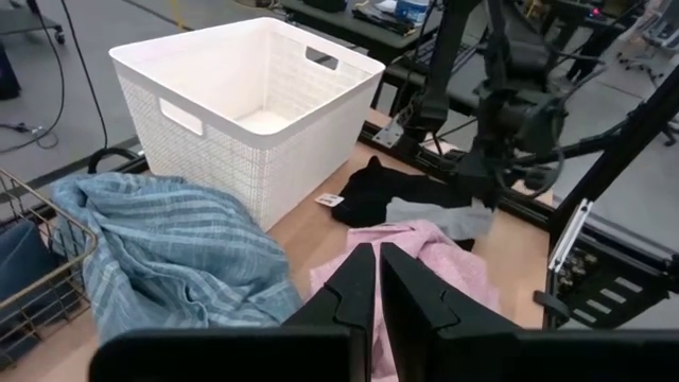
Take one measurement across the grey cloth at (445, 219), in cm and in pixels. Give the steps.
Physical size ≈ 20.5 cm
Edge pixels: (386, 217), (491, 221)
Size in pixels = √((491 - 386)² + (221 - 217)²) = 105 px
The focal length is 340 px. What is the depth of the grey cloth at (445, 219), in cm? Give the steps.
Distance = focal length · physical size / size in pixels = 340 · 20.5 / 105 = 66.4 cm
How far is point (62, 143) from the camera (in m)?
1.824
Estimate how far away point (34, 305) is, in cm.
37.8
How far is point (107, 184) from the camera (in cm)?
41.9
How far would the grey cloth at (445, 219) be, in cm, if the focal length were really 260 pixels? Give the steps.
Distance = focal length · physical size / size in pixels = 260 · 20.5 / 105 = 50.8 cm
